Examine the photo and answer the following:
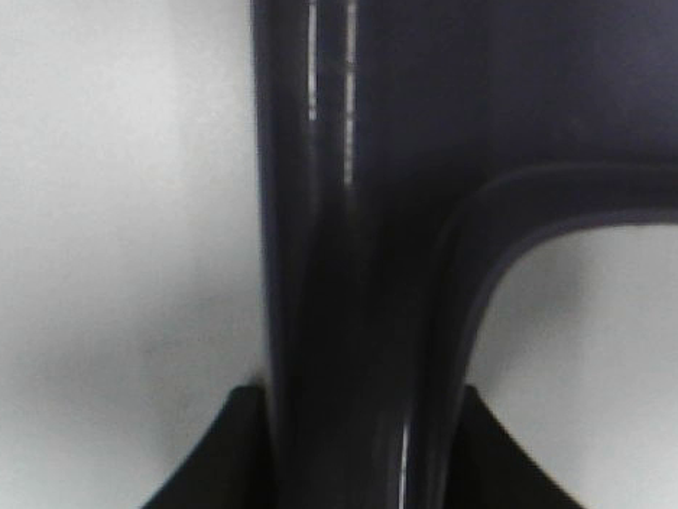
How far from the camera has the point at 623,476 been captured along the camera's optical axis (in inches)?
4.92

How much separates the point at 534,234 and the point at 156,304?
2.37 inches

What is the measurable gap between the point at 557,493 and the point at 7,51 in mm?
88

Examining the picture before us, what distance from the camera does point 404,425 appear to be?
0.125 metres

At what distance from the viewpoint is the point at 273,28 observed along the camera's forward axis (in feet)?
0.331

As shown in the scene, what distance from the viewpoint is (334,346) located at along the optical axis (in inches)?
4.69

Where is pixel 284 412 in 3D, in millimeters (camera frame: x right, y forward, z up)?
(-9, 121, -27)

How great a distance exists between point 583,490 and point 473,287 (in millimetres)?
43

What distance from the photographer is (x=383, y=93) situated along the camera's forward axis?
107 millimetres

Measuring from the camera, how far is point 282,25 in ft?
0.332

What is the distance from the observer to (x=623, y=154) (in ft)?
0.375

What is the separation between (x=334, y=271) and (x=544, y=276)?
34mm

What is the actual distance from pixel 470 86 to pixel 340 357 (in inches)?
1.92

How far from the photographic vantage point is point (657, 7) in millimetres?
108

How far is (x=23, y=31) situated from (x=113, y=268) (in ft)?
0.112

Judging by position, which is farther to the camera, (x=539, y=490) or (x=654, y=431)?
(x=654, y=431)

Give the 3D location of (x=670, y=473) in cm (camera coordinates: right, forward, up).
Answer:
(5.8, 12.5, -3.8)

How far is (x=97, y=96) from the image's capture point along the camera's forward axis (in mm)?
96

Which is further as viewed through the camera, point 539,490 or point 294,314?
point 294,314

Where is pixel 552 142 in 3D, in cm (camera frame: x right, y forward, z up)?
(3.4, 11.2, 1.8)

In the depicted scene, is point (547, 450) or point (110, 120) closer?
point (110, 120)
